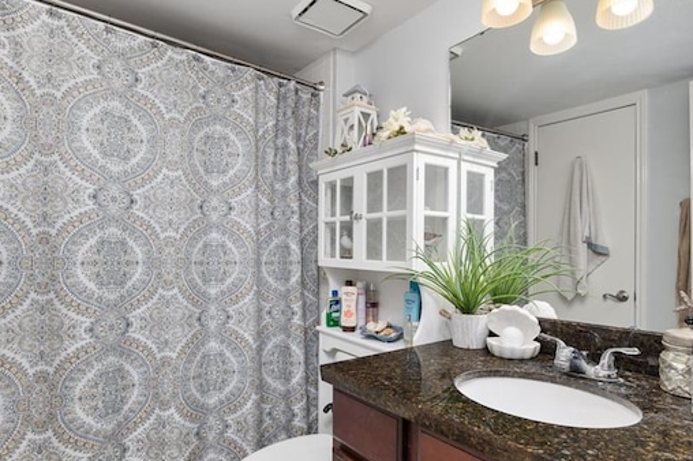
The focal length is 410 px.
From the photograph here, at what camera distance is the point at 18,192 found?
4.84 ft

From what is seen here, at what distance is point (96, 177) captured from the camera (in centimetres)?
160

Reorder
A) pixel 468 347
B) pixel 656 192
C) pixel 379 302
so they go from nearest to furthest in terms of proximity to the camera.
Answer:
pixel 656 192, pixel 468 347, pixel 379 302

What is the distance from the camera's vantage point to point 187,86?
1.81 metres

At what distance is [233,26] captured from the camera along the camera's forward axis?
193cm

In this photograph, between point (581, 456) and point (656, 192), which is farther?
point (656, 192)

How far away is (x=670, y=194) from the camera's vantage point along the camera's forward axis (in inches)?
38.2

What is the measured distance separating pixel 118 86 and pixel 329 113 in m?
0.91

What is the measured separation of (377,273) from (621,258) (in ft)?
3.17

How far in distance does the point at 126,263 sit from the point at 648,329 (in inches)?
68.3

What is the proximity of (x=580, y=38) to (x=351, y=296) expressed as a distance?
1.21m

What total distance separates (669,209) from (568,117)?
38cm

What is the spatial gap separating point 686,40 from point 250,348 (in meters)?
1.82

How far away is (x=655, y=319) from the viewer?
3.18ft

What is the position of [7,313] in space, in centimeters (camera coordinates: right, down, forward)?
(-113, 28, 143)

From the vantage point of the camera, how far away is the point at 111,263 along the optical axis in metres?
1.61

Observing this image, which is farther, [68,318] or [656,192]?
[68,318]

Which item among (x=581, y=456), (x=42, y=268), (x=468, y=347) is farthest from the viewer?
(x=42, y=268)

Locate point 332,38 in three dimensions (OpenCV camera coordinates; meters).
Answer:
(-0.06, -0.89, 1.97)

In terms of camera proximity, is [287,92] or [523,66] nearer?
[523,66]

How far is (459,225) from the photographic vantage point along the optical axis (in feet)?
4.65

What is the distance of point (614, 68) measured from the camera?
1.10 m

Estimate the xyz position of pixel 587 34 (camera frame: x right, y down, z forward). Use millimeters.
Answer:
(688, -556, 1167)
